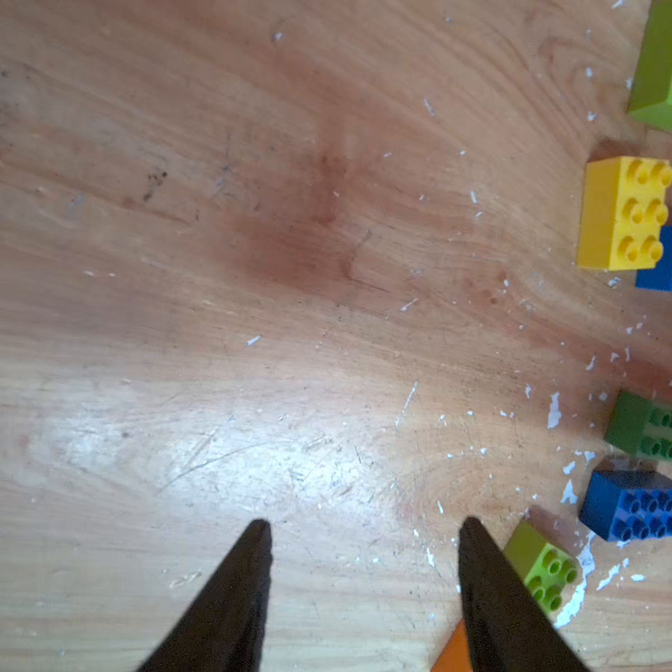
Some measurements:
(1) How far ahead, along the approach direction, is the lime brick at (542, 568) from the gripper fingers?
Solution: 63 millimetres.
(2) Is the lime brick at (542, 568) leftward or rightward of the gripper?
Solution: Right.
